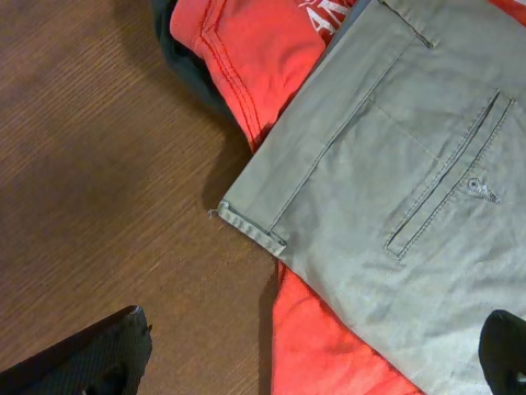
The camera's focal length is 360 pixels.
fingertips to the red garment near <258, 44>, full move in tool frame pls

3.5 cm left / 6.6 cm up / 16.0 cm forward

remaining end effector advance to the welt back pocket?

14.6 cm

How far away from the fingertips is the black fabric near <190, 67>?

17.9 cm

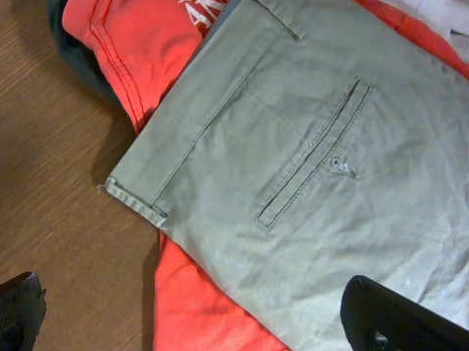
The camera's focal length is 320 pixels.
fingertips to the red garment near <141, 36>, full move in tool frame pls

3.5 cm left / 6.6 cm up / 16.0 cm forward

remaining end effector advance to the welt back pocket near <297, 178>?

14.2 cm

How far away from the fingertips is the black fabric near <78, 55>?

18.1 cm

